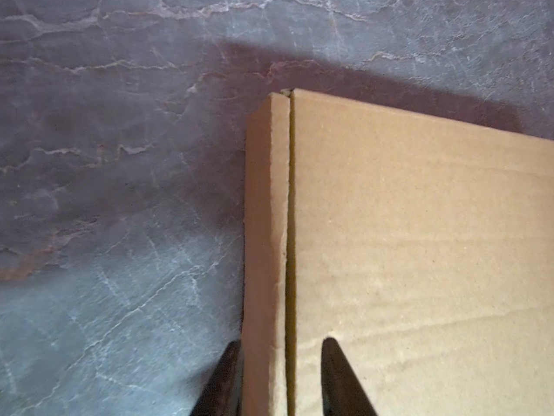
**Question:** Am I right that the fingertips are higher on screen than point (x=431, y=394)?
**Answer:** yes

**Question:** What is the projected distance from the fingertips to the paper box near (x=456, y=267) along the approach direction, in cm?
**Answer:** about 5.9 cm

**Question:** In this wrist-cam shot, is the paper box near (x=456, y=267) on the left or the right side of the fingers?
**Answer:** right

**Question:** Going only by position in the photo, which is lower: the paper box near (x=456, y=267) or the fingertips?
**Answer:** the fingertips

